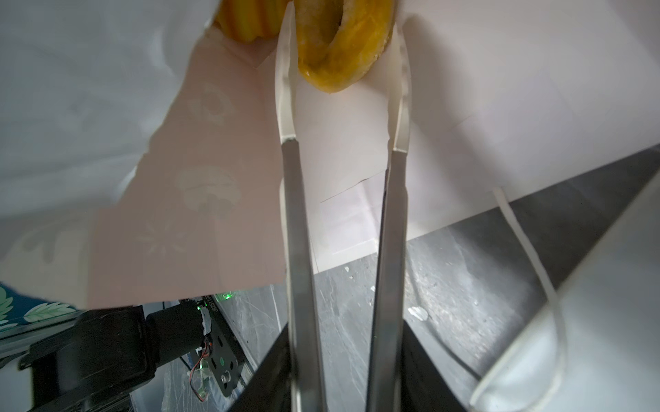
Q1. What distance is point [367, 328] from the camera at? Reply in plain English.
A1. About 18.5 cm.

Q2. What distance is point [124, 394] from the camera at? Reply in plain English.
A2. About 23.7 cm.

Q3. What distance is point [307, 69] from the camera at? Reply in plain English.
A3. About 15.9 cm.

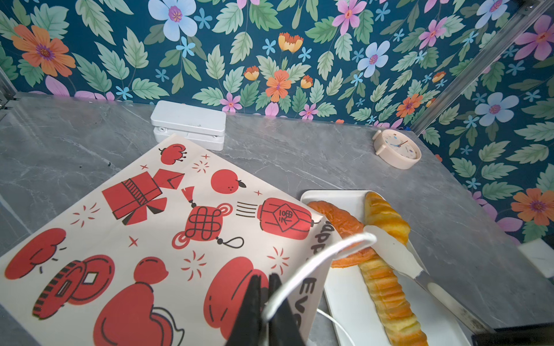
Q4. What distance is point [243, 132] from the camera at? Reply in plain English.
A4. About 49.0 cm.

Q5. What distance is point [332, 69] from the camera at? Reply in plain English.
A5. About 53.1 cm.

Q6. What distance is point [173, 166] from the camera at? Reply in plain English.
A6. About 26.4 cm.

